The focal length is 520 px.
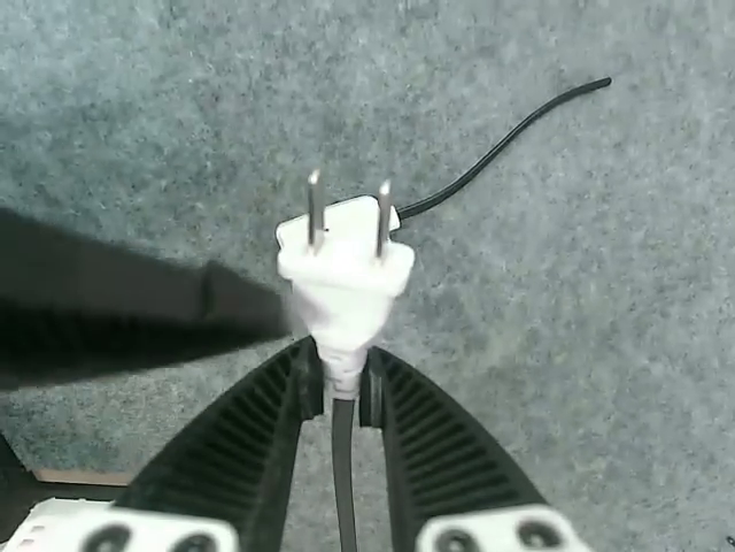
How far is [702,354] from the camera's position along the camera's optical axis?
30.9 centimetres

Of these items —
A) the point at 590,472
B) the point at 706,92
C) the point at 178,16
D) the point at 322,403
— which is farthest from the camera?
the point at 590,472

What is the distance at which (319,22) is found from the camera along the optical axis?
0.239 m

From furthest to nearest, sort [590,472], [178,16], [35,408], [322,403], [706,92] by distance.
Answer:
[590,472]
[706,92]
[35,408]
[178,16]
[322,403]

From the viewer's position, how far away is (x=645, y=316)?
297 millimetres

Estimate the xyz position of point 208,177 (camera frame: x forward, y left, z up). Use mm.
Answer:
(243, 80, 46)

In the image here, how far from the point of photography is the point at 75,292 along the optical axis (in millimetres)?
73

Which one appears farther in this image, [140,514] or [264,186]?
[264,186]

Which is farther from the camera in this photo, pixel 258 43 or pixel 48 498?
pixel 48 498

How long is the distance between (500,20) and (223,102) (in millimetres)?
138

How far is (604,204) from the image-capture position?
0.280m

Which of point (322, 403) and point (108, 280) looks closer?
point (108, 280)

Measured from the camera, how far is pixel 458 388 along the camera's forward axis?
0.285 metres

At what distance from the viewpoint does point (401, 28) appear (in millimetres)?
245

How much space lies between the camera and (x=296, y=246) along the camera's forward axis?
0.099m

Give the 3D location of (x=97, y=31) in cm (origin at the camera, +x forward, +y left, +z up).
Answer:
(22.4, 12.2, 10.6)

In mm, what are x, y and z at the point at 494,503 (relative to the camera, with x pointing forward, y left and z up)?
(83, -18, -36)

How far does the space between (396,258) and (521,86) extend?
198mm

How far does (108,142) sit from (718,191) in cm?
31.7

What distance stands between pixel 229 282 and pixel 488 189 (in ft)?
0.662

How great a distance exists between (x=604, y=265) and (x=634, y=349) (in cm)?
5.5

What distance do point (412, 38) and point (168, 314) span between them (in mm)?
211

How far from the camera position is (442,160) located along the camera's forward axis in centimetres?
26.0
